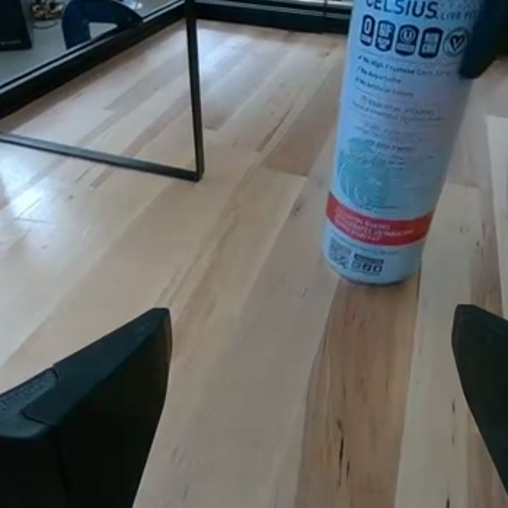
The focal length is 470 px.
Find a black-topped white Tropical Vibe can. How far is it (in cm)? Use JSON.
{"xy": [405, 90], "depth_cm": 19.1}
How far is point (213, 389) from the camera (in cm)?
21.0
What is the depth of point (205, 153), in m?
0.372
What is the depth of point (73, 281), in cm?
26.0
